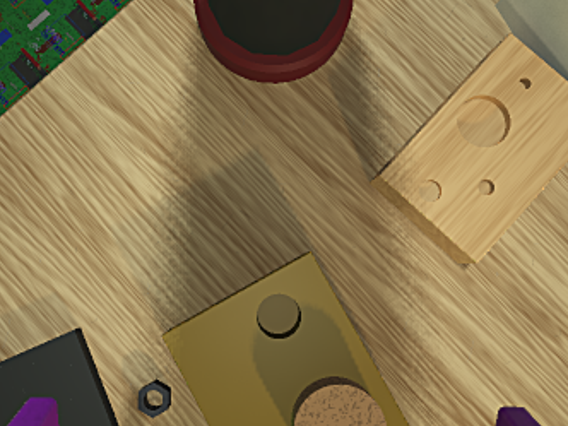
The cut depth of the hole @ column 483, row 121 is 0.006 m.
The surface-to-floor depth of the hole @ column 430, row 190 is 0.003 m.
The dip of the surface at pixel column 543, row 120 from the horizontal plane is 0°.
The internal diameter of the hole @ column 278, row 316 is 0.023 m.
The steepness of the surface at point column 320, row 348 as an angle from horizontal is 0°.
